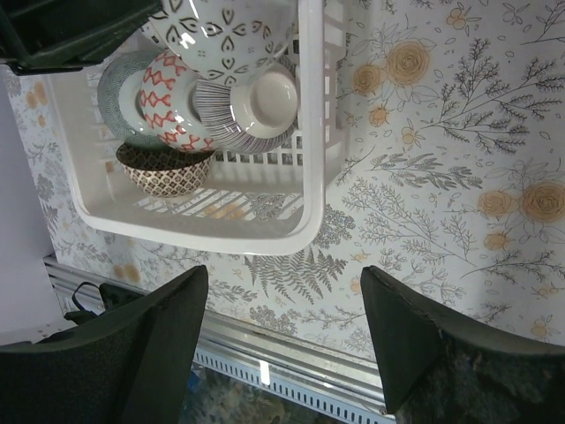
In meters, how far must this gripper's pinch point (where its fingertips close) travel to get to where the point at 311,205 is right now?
0.119

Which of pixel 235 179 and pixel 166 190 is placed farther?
pixel 235 179

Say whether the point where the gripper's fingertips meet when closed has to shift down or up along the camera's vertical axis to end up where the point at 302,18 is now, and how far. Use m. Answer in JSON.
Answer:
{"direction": "up", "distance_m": 0.145}

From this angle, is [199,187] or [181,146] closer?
[181,146]

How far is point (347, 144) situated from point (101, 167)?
292 mm

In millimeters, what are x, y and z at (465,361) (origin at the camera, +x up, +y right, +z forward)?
(-27, 33, 62)

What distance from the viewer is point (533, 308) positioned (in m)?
0.351

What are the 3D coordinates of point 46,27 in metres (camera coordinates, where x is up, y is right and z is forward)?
(0.105, -0.134, 0.191)

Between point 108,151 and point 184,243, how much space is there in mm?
176

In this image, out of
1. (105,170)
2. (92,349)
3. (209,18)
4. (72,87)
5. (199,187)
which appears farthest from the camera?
(199,187)

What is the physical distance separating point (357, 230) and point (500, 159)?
0.164 m

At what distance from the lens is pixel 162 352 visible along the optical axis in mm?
94

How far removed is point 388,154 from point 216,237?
0.200 meters

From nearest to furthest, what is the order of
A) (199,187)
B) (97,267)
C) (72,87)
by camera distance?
(72,87) → (199,187) → (97,267)

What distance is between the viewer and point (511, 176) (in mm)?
322

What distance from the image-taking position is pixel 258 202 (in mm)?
464

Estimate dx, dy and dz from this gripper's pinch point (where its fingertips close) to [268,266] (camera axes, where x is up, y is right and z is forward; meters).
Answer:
(-0.053, -0.023, 0.347)

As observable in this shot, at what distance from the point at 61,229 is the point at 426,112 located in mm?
741

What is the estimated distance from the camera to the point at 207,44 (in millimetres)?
198

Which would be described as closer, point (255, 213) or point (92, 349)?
point (92, 349)

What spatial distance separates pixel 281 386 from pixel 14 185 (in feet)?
2.261

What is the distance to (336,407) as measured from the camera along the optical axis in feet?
1.723

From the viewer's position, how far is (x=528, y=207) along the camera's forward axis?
12.75 inches

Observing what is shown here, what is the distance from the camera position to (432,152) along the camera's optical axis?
0.347 metres

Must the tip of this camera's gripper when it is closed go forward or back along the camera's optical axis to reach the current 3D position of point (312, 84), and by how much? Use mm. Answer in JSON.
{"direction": "forward", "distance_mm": 83}

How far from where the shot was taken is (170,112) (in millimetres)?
341

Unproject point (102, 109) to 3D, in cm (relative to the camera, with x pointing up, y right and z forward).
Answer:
(11.9, -20.4, 38.3)
